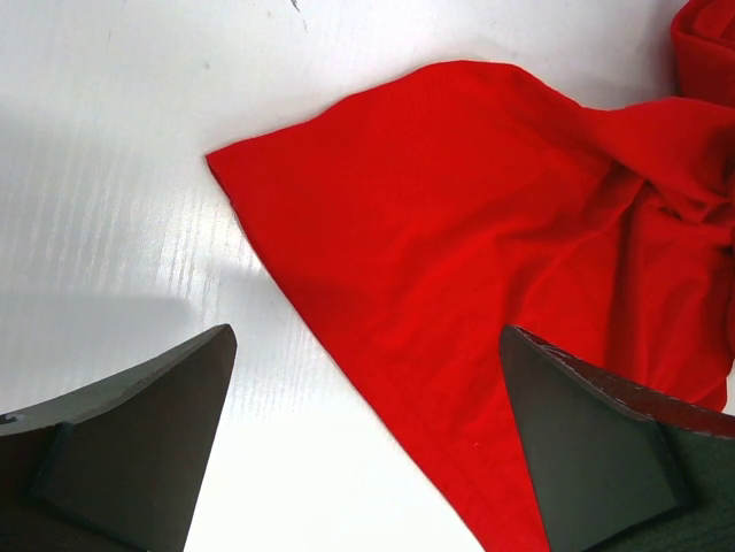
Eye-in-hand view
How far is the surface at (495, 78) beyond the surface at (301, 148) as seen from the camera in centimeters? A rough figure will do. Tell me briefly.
Roughly 5 cm.
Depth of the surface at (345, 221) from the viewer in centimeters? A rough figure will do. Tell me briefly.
Roughly 21 cm from the viewpoint.
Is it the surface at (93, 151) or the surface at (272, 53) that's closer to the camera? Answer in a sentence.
That's the surface at (93, 151).
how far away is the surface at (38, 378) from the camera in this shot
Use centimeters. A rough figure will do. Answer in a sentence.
I'd say 16 cm.
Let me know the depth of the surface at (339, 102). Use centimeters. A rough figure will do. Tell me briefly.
Roughly 21 cm.
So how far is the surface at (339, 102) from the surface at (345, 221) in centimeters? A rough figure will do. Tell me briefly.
About 5 cm, straight-line.
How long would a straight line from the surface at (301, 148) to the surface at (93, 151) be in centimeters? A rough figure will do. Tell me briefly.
Just about 8 cm.
